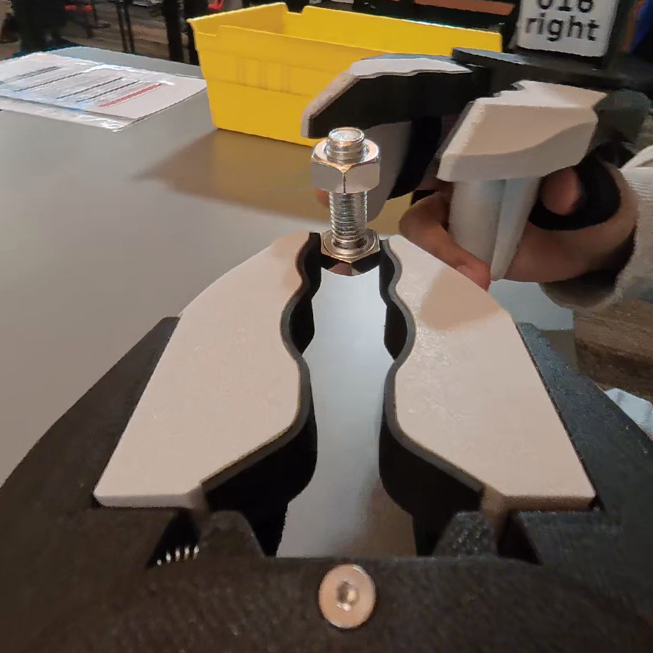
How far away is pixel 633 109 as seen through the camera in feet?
0.434

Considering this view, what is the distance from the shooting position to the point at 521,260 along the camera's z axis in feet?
0.686

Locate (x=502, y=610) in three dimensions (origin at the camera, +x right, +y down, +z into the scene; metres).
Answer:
(0.019, 0.029, 0.052)

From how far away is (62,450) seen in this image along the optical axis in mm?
75

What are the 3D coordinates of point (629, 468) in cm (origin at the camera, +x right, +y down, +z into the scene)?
(4.3, 1.9, 6.7)

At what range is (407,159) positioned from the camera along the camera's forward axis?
0.179 metres

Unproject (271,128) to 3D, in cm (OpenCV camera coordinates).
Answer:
(-5.3, -20.8, 47.0)

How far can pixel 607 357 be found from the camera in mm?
1326

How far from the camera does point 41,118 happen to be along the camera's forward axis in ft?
1.618

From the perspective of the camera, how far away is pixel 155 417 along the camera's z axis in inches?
3.10

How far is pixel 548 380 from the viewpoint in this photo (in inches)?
3.14

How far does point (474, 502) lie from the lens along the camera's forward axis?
0.067 metres
